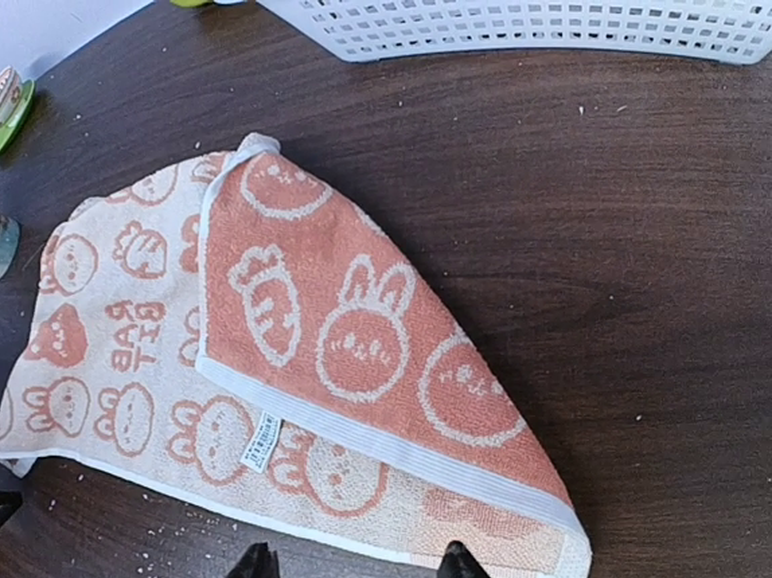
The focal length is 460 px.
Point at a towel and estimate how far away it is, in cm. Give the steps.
Location: (238, 352)
Opposite edges: (284, 531), (359, 210)
Size in pixels = √((359 − 284)² + (531 − 210)²) = 330 px
Actual size ≈ 16.8 cm
Depth = focal length × actual size ÷ size in pixels = 460 × 16.8 ÷ 330 = 23.4 cm
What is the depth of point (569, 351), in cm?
18.6
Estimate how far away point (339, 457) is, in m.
0.214
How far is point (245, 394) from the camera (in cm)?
23.5
